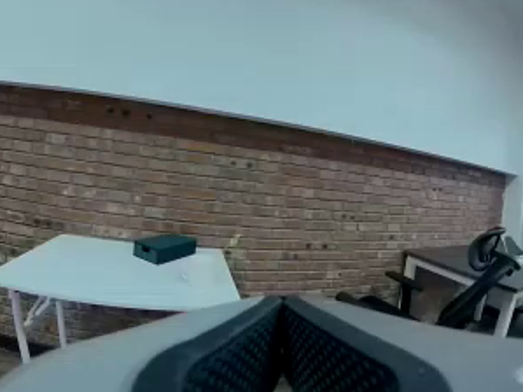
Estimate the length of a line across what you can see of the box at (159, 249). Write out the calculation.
Real size ≈ 26.2 cm
Edge pixels: (133, 249), (195, 249)
Size in pixels = 195 − 133 = 62 px
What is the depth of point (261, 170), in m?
1.38
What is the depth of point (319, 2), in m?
1.34
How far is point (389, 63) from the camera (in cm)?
147.8
